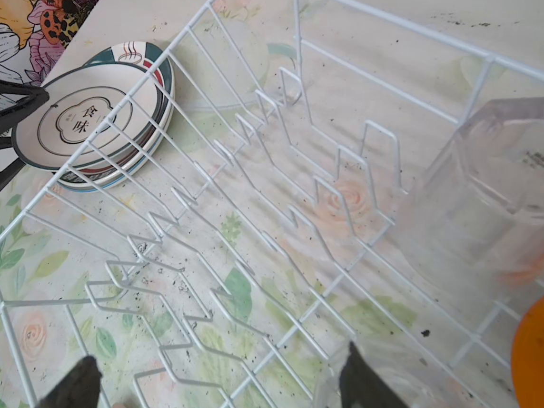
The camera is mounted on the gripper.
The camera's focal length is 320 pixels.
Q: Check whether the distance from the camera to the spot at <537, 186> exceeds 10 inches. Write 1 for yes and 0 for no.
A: 0
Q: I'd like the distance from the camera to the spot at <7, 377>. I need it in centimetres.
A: About 32 centimetres
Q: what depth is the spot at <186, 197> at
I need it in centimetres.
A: About 34 centimetres
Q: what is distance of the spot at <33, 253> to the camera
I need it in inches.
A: About 15 inches
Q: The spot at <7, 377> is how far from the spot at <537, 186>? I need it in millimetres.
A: About 486 millimetres
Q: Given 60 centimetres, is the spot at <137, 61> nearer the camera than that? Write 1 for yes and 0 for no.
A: 1
